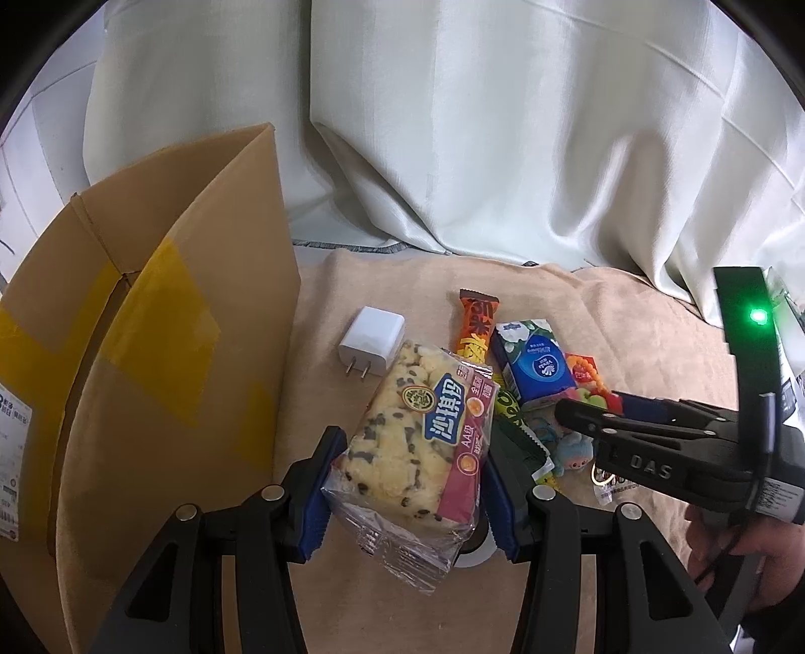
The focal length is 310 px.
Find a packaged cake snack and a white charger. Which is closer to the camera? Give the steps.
Packaged cake snack: pixel (423, 448), depth ≈ 9.4 cm
White charger: pixel (371, 340), depth ≈ 21.3 cm
Compare the depths: 9.4 < 21.3
Closer to the camera: packaged cake snack
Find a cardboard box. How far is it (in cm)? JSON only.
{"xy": [151, 322], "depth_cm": 7.1}
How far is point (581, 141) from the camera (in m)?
0.215
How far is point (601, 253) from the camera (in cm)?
33.4
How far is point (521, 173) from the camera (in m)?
0.254
